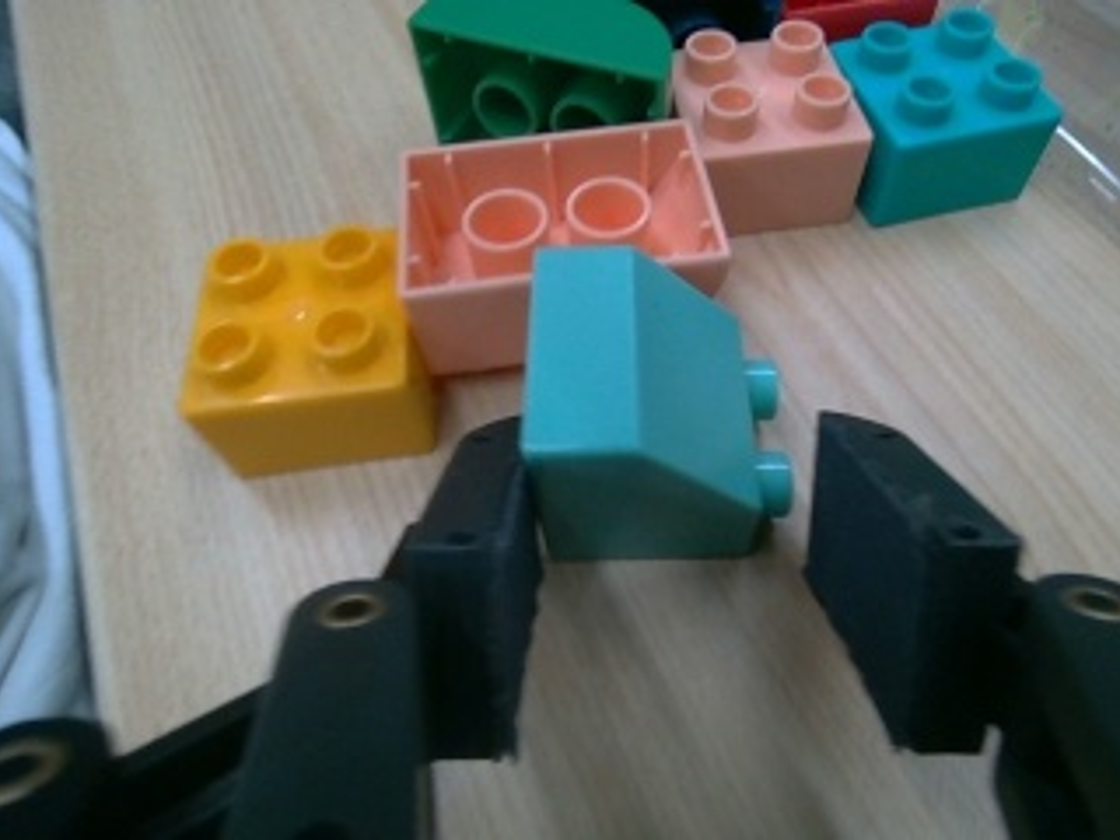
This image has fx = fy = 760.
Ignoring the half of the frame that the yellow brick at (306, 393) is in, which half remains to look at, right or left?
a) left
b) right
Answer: b
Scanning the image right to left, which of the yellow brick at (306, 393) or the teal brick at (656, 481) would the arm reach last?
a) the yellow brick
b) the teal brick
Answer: a
